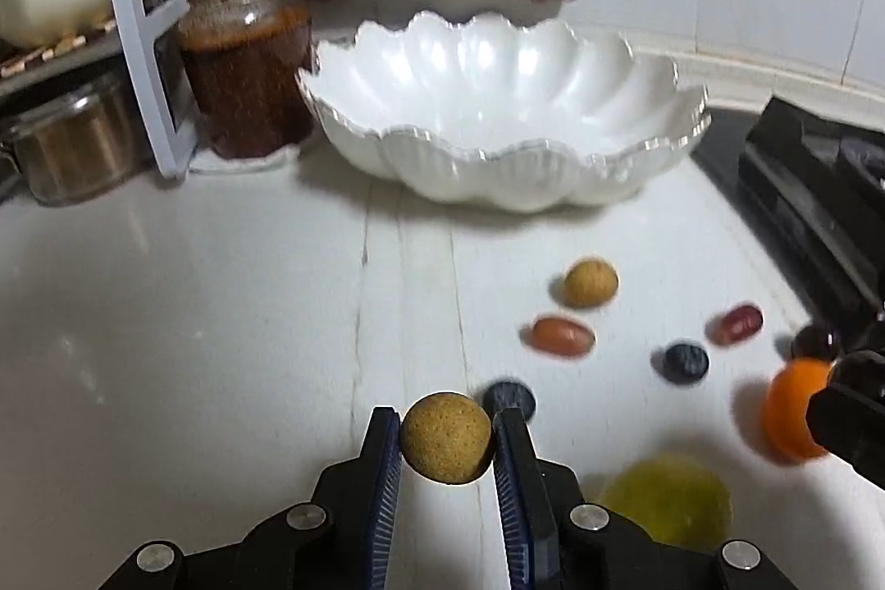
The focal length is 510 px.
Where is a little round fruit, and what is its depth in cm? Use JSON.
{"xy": [444, 431], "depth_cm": 10.8}
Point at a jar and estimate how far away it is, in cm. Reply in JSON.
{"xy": [244, 34], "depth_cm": 28.5}
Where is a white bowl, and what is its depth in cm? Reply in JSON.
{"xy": [494, 112], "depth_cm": 39.8}
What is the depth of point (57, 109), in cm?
26.6
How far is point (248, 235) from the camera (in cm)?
29.4
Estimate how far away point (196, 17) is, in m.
0.28
